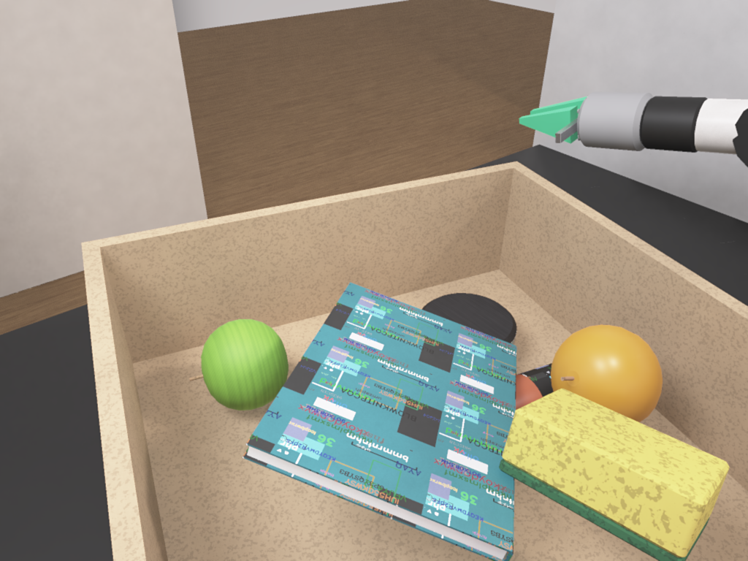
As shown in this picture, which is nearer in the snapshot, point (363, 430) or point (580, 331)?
point (363, 430)

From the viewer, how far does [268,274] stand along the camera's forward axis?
53.7 centimetres

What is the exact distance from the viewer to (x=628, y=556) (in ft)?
1.26

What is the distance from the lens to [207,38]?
4.24m

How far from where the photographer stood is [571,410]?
0.35 meters

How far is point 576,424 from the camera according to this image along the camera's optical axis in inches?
12.99

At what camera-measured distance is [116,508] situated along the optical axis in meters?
0.28

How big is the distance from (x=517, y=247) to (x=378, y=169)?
186.7 centimetres

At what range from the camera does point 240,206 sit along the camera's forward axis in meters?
2.16

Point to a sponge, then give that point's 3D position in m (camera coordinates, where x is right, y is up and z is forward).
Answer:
(615, 472), at (0.119, -0.095, 0.300)

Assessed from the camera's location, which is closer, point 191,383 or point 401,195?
point 191,383

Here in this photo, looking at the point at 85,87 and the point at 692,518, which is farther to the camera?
the point at 85,87

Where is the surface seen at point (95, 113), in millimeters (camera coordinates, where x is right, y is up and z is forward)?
(-742, 444, 1625)

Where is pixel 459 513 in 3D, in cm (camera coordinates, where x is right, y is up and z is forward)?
(4.2, -11.6, 30.4)

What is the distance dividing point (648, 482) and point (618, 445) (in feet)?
0.09

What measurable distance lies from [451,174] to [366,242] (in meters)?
0.10

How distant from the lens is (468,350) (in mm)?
447

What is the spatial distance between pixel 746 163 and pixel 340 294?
1.239 ft
